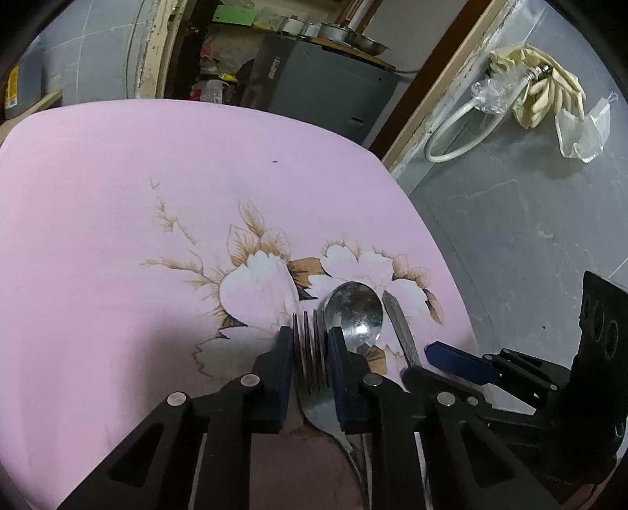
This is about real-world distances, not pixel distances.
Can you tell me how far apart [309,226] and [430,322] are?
121mm

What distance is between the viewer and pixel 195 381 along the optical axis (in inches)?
3.76

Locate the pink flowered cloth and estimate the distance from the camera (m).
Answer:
[118,220], 0.116 m

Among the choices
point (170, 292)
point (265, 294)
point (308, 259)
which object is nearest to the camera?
point (170, 292)

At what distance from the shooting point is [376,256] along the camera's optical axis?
19.1 cm

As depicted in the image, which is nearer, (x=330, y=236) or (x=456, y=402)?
(x=456, y=402)

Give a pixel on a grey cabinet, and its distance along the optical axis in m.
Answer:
[326,94], 0.739 m

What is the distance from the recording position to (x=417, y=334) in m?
0.160

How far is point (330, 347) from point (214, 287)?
7.0 centimetres

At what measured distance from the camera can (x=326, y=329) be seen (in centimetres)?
12.6

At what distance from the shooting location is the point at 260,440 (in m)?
0.090

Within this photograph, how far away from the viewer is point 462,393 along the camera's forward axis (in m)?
0.107

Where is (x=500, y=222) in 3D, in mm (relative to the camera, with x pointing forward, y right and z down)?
(493, 512, -137)

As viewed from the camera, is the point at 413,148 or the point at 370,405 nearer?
the point at 370,405

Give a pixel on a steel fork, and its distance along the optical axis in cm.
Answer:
[312,367], 11.9 cm

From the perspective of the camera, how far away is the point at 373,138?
3.113ft

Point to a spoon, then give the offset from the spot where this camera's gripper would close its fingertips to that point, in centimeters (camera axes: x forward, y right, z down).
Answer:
(355, 316), offset (0.2, 2.6, -1.1)

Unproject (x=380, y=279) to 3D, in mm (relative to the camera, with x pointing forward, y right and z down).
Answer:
(178, 53, 5)

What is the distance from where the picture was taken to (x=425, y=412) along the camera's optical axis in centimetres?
6.1

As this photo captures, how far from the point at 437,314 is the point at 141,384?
208 millimetres

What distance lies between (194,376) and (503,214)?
719 millimetres
